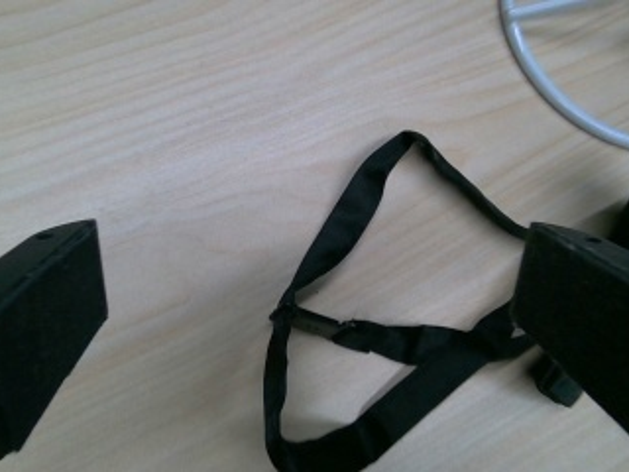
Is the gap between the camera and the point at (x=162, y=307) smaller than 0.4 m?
yes

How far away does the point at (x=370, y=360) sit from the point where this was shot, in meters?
0.160 m

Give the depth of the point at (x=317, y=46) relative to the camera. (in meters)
0.186 m

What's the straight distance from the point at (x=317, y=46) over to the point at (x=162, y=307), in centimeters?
12.7 cm

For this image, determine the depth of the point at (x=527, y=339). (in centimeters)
17.2 cm

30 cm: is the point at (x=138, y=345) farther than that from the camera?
no

